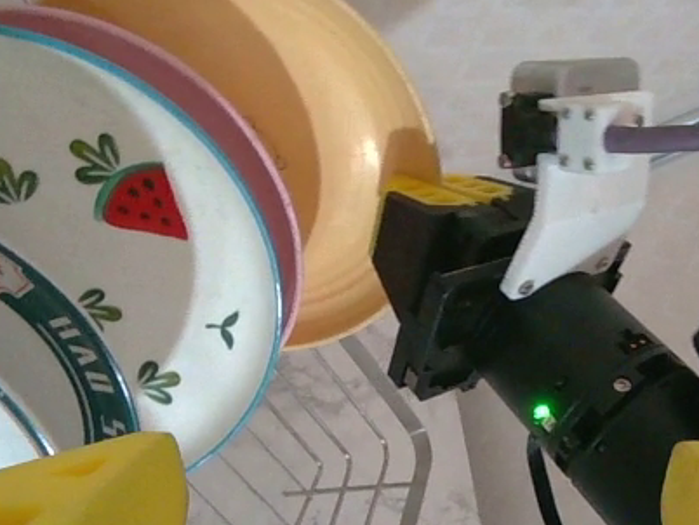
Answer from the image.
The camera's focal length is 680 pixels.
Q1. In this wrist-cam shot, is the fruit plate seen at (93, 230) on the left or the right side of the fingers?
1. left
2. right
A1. 1

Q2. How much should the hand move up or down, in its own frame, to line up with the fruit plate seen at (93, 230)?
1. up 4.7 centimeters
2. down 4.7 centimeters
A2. 2

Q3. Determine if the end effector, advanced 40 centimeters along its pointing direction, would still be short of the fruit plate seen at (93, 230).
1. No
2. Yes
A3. 1

